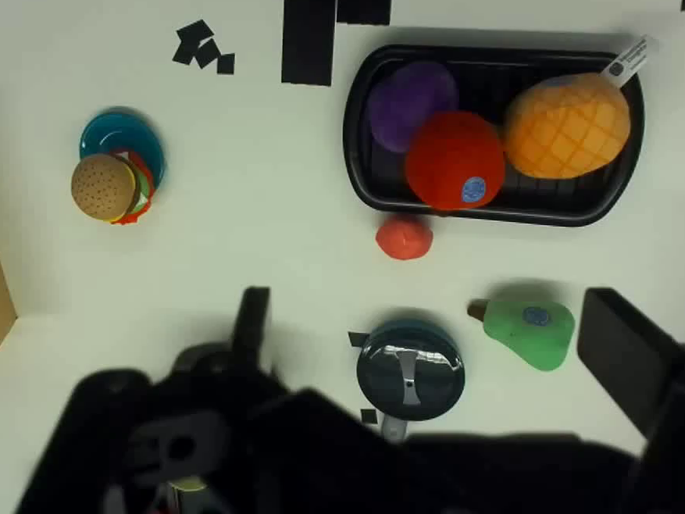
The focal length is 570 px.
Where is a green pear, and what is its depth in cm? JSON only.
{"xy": [531, 332], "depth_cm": 53.4}
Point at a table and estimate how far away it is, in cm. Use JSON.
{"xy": [247, 248], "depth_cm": 63.0}
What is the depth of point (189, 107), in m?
0.591
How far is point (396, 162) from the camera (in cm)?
55.4
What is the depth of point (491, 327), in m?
0.566
